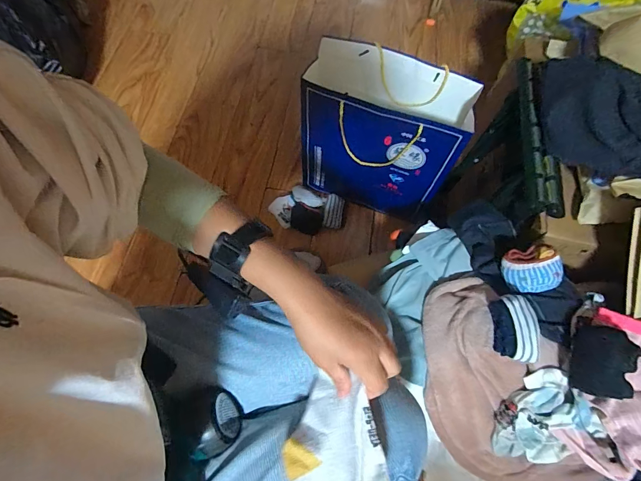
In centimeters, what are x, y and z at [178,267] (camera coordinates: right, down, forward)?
(-35.3, 6.8, 86.9)

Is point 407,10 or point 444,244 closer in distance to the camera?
point 444,244

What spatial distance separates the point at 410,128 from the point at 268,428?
53.4cm

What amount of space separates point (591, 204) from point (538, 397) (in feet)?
0.998

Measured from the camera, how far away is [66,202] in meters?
0.235

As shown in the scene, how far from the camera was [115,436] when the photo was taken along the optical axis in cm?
24.7

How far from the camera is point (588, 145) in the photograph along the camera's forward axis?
0.506 meters

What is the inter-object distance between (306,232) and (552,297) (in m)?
0.542

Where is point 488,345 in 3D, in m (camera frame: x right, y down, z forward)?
(0.236, 0.147, 0.490)

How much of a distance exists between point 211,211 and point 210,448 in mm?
266

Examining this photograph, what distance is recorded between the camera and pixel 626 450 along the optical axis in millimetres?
442

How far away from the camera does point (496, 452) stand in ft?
1.687

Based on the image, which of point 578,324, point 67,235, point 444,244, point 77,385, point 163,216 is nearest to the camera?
point 77,385

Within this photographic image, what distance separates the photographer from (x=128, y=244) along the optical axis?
2.767 ft

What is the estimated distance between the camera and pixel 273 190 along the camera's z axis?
94.9 cm

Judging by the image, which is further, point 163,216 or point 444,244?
point 444,244

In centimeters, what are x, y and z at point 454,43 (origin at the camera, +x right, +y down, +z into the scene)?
(47.0, -69.1, 122.8)

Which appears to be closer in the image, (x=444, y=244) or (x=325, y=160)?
(x=444, y=244)

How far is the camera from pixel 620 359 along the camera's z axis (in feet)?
1.523

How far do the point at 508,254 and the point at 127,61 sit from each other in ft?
3.973

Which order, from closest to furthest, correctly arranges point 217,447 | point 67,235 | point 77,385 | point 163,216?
point 77,385 < point 67,235 < point 163,216 < point 217,447

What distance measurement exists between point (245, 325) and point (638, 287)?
20.97 inches

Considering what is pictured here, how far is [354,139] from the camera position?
2.318ft
